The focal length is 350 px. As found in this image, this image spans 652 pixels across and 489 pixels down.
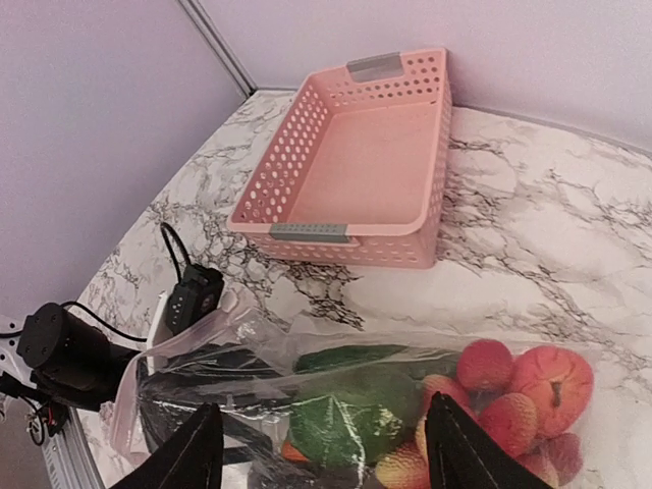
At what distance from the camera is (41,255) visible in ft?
1.94

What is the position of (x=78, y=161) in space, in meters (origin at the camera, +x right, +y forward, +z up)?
(-0.496, 0.603, 0.166)

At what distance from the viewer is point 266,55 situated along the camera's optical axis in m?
0.66

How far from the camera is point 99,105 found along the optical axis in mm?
596

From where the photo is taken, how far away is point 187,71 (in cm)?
70.9

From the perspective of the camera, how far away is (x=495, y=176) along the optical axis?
0.35 metres

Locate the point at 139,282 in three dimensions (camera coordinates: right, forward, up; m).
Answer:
(-0.297, 0.532, -0.069)

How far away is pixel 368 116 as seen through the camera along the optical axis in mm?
498

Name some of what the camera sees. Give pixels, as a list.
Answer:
- bag (255,345)

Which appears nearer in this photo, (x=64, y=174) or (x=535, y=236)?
(x=535, y=236)

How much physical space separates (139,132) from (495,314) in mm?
743

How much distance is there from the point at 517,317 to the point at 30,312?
88.3cm

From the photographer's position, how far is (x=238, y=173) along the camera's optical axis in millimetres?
571

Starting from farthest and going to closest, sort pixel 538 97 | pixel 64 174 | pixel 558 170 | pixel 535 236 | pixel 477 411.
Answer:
pixel 64 174, pixel 538 97, pixel 558 170, pixel 535 236, pixel 477 411

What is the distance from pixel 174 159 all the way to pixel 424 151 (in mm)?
585

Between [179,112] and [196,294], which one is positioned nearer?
[196,294]

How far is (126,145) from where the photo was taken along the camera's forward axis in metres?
0.67

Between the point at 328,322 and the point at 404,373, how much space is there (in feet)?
0.51
